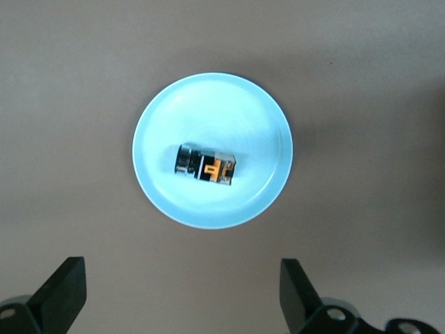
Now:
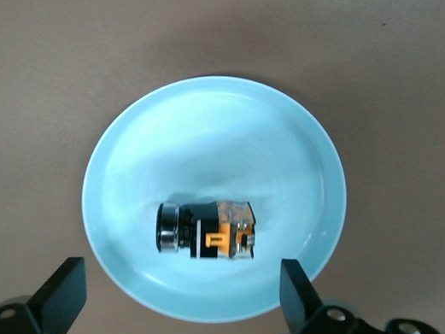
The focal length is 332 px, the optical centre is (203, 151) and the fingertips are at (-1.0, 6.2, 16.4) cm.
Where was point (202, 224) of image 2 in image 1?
[204, 158]
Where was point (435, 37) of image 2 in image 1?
[360, 76]
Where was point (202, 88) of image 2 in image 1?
[217, 80]
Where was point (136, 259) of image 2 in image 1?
[158, 178]
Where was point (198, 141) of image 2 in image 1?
[209, 112]
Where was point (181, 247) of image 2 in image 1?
[189, 172]
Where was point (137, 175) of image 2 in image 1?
[168, 126]
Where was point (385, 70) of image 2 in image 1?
[328, 90]
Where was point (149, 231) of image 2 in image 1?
[170, 161]
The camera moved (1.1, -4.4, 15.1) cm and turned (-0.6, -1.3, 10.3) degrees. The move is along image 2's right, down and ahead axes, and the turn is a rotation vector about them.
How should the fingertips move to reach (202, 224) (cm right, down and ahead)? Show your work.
In image 1: (204, 158)
Lens distortion: small
With the camera's turn undone = (204, 158) rotated by (0.6, 1.3, -10.3) degrees = (212, 154)
Shift in y = 154 - 224 = -70 px
Pixels from centre = 154 - 151 = 3 px
Depth = (focal length * move down - pixels from centre * move ahead) / shift = (332 * (-4.4) - 3 * 15.1) / (-70) = (-1460.8 - 45.3) / (-70) = -1506.1 / (-70) = 21.5 cm
Right of the camera = (x - centre x) * depth / focal length = (202 - 203) * 21.5 / 332 = -0.1 cm
Down from the camera = (y - centre y) * depth / focal length = (224 - 151) * 21.5 / 332 = 4.7 cm
Offset = (right, down, depth) - fingertips = (-0.1, 4.7, 21.5) - (-1.0, 6.2, 16.4) = (0.9, -1.5, 5.1) cm
If I closed now, would that point be between the fingertips? no
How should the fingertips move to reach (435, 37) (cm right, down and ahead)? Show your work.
In image 1: (360, 76)
Lens distortion: small
With the camera's turn undone = (360, 76) rotated by (0.6, 1.3, -10.3) degrees = (353, 44)
Shift in x = 353 - 435 = -82 px
Pixels from centre = 353 - 203 = 150 px
Depth = (focal length * move right - pixels from centre * move ahead) / shift = (332 * 1.1 - 150 * 15.1) / (-82) = (365.2 - 2265) / (-82) = -1899.8 / (-82) = 23.2 cm
Right of the camera ~ 16.4 cm
Down from the camera ~ -8.1 cm
Offset = (right, down, depth) - fingertips = (16.4, -8.1, 23.2) - (-1.0, 6.2, 16.4) = (17.4, -14.3, 6.8) cm
If I closed now, would that point be between the fingertips? no
